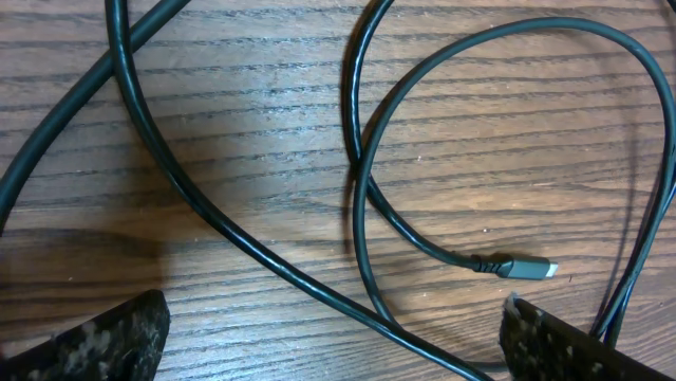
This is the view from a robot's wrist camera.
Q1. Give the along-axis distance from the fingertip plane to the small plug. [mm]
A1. 46 millimetres

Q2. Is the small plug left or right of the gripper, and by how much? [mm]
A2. right 75 millimetres

